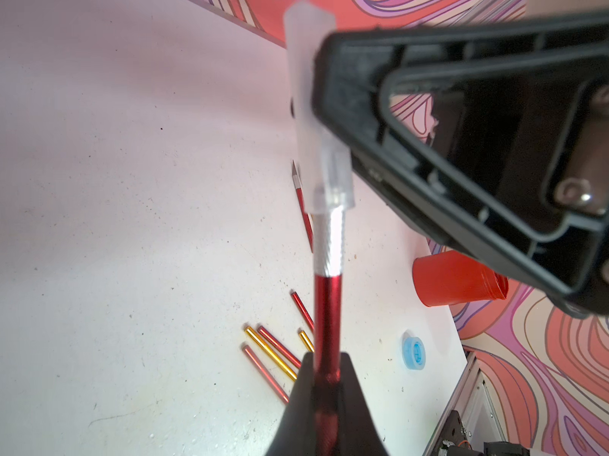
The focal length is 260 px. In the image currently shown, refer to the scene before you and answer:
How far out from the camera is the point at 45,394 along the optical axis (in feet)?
0.60

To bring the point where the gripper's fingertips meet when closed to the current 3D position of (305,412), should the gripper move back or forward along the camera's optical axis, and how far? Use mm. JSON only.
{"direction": "back", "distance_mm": 29}

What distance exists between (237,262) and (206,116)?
174mm

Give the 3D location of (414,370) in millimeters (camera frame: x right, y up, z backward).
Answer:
(195, -235, -441)

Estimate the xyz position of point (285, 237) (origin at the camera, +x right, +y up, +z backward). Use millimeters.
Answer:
(-25, -11, -349)

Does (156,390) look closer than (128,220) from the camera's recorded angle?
Yes

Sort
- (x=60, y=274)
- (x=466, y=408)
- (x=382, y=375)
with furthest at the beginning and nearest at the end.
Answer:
(x=466, y=408) → (x=382, y=375) → (x=60, y=274)

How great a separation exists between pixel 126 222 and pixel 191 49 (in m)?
0.23

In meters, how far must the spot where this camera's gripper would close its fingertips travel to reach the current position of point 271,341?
0.21

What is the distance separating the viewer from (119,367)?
0.21 meters

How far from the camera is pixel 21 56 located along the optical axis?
0.742 feet

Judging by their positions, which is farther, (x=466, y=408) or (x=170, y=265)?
(x=466, y=408)

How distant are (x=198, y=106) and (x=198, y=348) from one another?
25.7cm

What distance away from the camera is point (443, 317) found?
22.99 inches

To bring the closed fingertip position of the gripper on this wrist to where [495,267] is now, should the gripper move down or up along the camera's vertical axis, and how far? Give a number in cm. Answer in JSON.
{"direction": "up", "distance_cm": 3.7}

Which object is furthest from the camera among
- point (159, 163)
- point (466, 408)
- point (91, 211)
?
point (466, 408)

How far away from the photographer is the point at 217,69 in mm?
357

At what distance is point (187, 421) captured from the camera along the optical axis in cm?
22.7

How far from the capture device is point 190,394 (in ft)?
0.77

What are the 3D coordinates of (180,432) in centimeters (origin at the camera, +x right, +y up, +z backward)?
(-10.1, -15.9, -22.2)

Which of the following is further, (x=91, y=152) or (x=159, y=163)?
(x=159, y=163)

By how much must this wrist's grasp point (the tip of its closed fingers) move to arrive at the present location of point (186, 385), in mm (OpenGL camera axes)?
(-110, -80, -138)

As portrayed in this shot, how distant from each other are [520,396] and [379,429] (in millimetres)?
476

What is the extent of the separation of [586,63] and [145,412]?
30.1 cm

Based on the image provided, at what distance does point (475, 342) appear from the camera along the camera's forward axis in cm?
63.7

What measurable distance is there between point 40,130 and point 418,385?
1.912 ft

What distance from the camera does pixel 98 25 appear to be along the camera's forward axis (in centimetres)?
27.3
